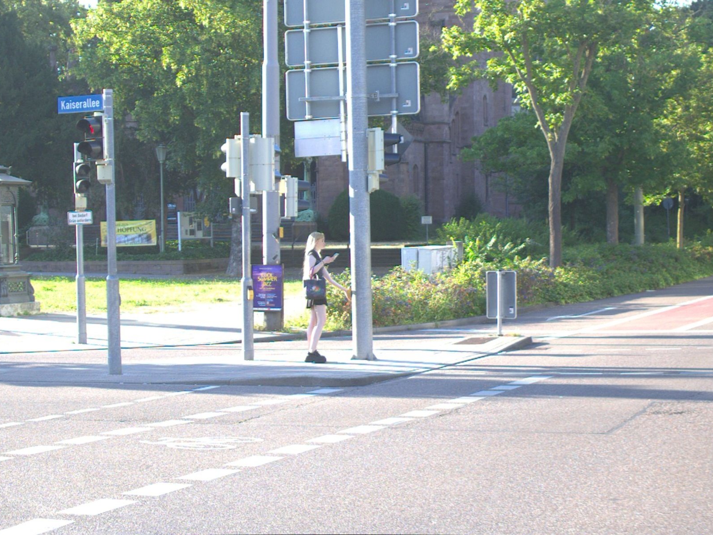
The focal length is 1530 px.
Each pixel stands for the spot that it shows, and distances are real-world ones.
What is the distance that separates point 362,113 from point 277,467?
10971mm

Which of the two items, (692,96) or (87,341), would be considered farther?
(692,96)

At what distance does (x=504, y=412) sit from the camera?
1422cm

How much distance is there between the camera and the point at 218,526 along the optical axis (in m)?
8.32

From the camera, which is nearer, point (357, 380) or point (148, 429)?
point (148, 429)

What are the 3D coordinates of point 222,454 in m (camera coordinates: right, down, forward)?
(-1.00, 1.38, 11.33)

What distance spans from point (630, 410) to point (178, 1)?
140ft

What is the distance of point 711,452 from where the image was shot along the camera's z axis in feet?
36.8

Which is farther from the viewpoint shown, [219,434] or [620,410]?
[620,410]

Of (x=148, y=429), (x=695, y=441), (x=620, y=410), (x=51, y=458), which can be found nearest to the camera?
(x=51, y=458)

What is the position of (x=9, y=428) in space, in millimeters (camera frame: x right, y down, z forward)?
(-3001, 1379, 13136)

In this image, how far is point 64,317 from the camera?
31.6m

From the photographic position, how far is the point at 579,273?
42.7m

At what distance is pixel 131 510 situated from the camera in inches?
346

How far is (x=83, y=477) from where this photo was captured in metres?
10.1

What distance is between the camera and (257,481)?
9996 millimetres

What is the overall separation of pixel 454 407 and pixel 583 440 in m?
2.94

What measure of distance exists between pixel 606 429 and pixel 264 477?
378cm

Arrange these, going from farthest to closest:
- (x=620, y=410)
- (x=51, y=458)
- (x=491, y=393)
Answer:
(x=491, y=393) > (x=620, y=410) > (x=51, y=458)

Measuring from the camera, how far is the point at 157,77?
177ft

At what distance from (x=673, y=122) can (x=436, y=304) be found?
2776 cm

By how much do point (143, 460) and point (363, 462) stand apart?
1.61m

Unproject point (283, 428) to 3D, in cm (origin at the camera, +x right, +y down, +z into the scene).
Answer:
(-63, 137, 1312)
